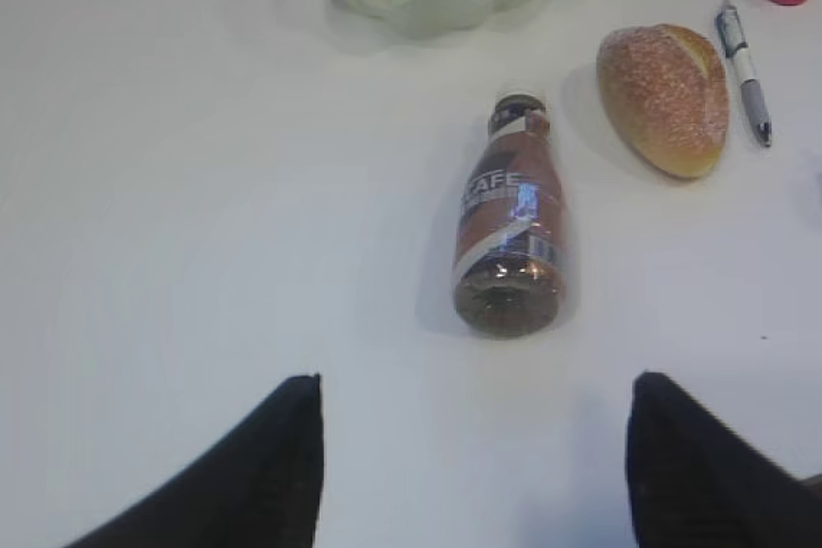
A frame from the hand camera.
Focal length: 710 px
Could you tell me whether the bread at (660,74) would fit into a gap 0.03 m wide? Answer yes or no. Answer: No
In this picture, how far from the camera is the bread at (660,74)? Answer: Approx. 0.405 m
